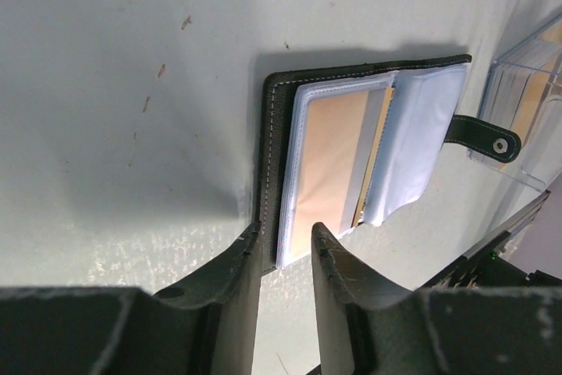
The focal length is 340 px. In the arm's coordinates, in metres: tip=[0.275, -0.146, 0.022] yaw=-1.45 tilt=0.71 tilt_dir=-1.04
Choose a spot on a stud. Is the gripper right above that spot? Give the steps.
Stud: pixel (501, 146)
Where the gripper would land: (275, 220)
Error right in the picture ≈ 0.156 m
Error up in the picture ≈ -0.001 m
Picture right, in the arm's axes = (cos(yaw), sin(yaw)) = (cos(-1.45), sin(-1.45)) = (0.121, -0.993)
Picture up, in the arm's axes = (-sin(yaw), cos(yaw)) = (0.993, 0.121)
Move = error right · picture right + error up · picture up = 0.156 · (0.121, -0.993) + (-0.001) · (0.993, 0.121) = (0.018, -0.155) m
New position = tip + move = (0.275, -0.146) + (0.018, -0.155) = (0.293, -0.301) m
Length of the move = √(0.018² + (-0.155)²) = 0.156 m
Lined up (within 0.02 m)? 0.156 ≥ 0.02, so no
